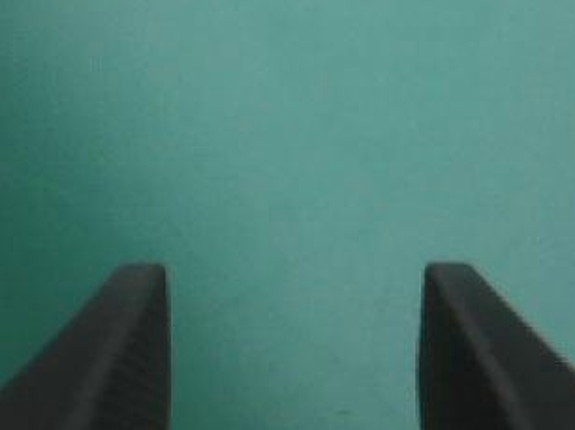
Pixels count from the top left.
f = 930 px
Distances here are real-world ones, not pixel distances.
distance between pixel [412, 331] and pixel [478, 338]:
0.347 m
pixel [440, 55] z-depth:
0.482 m
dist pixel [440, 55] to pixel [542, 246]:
0.112 m
